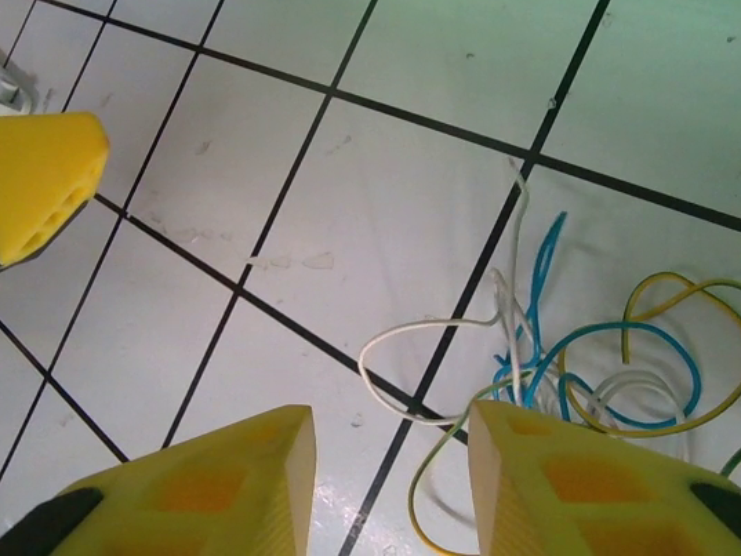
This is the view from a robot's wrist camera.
> Before grasping the white tiles seen at x=283, y=60, what lateral and vertical alignment move is needed? Tell me briefly.
Jog 1.9 in left and 1.1 in up.
> From the fingertips, how far forward (along the gripper axis) is the white tiles seen at x=283, y=60? Tell me briefly.
Approx. 8.2 in.
